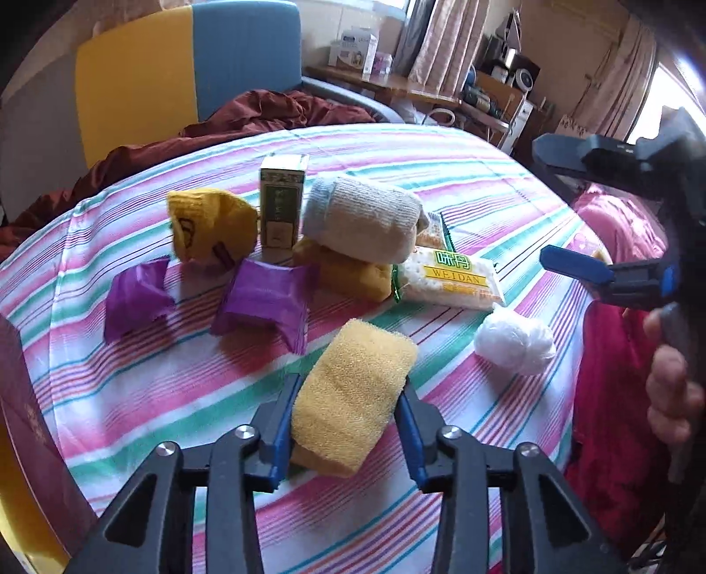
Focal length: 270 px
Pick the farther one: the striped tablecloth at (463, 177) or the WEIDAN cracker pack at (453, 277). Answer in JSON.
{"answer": "striped tablecloth"}
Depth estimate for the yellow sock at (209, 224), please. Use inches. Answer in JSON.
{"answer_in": 6.0}
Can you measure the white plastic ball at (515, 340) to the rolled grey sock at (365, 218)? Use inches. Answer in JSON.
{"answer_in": 4.8}
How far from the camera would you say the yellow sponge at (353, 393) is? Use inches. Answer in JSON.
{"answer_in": 3.9}
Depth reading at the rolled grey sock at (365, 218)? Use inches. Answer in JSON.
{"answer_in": 5.7}
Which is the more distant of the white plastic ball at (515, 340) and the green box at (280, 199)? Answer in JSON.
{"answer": "green box"}
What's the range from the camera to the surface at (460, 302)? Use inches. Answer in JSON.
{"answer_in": 7.7}
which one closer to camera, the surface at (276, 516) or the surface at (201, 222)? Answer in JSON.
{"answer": "surface at (276, 516)"}
